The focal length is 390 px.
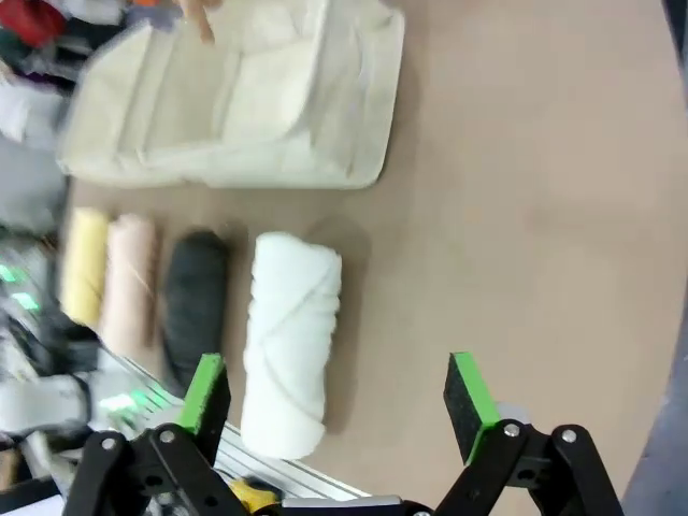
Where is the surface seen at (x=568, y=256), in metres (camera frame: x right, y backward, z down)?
(0.185, -0.287, -0.008)

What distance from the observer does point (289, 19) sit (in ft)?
1.373

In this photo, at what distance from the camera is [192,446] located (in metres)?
0.088

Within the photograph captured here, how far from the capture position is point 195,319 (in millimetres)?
432

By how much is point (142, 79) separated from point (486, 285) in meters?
0.490

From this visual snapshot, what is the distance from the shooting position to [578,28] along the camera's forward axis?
0.277 metres

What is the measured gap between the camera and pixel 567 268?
11.30 inches

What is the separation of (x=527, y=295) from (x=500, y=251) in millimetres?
45

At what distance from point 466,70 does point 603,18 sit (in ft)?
0.526

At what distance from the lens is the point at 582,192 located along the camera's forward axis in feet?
0.924

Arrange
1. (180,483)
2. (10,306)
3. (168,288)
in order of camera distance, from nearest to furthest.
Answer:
(180,483)
(168,288)
(10,306)

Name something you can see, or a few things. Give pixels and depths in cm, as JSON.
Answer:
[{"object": "white towel", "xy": [288, 339], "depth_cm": 34.3}]

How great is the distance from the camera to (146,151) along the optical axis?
42.7cm

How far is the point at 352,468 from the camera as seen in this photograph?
0.377 metres

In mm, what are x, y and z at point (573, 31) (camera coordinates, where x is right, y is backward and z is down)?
(220, -280, -226)

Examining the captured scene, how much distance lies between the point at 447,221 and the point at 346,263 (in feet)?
0.365

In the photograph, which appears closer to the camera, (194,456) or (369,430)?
(194,456)

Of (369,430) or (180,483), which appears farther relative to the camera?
(369,430)
